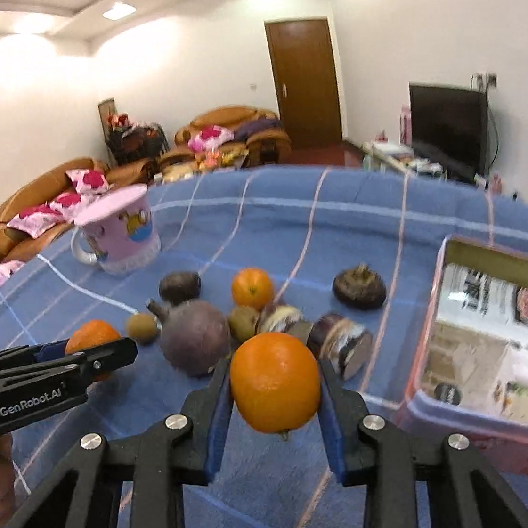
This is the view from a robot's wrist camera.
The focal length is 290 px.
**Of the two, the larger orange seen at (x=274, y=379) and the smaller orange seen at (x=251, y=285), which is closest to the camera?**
The larger orange is closer to the camera.

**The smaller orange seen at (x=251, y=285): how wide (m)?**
About 0.034 m, judging by the image.

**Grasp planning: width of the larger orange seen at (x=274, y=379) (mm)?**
roughly 32 mm

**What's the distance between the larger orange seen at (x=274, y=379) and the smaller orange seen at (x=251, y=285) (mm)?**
approx 130 mm

